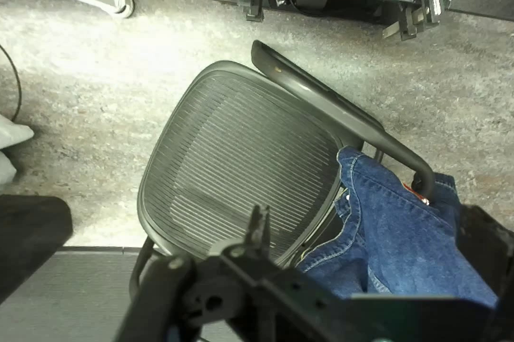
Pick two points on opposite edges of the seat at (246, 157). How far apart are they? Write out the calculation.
True span ≈ 53.4 cm
Edge pixels: (204, 69), (294, 257)
Span in pixels = √((294 - 204)² + (257 - 69)²) = 208 px
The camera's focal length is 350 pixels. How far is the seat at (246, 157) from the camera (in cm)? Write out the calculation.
Depth = focal length × true span / span in pixels = 350 × 53.4 / 208 = 89.9 cm
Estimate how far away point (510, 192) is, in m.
1.281
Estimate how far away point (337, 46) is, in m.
1.175
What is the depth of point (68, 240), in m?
1.411
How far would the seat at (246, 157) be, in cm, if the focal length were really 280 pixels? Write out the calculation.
Depth = focal length × true span / span in pixels = 280 × 53.4 / 208 = 71.9 cm
